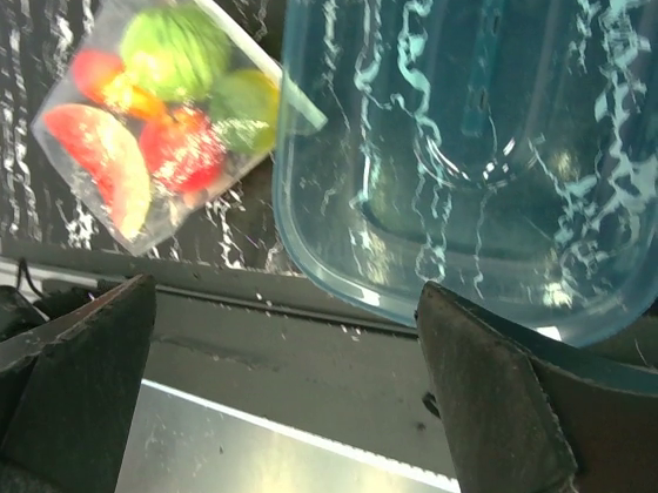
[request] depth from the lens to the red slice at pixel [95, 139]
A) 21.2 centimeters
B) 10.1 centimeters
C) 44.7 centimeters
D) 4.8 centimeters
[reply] C) 44.7 centimeters
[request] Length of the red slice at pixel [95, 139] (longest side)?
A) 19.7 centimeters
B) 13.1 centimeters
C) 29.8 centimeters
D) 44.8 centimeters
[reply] B) 13.1 centimeters
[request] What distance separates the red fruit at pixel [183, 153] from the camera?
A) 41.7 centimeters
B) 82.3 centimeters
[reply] A) 41.7 centimeters
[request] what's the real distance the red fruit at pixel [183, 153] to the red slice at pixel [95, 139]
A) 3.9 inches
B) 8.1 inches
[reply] A) 3.9 inches
